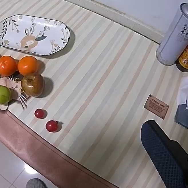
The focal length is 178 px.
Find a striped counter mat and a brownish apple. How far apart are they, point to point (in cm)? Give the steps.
Striped counter mat: pixel (97, 59), depth ≈ 54.7 cm
Brownish apple: pixel (32, 84), depth ≈ 45.1 cm
Gap in the image plane ≈ 19.7 cm
Depth gap = 54.7 − 45.1 = 9.6 cm
Total distance = √(gap in the image plane² + depth gap²) = √(19.7² + 9.6²) = 21.9 cm
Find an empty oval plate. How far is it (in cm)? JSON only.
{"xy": [34, 38], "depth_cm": 59.1}
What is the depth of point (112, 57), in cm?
54.9
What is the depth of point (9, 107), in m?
0.48
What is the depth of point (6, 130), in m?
0.44
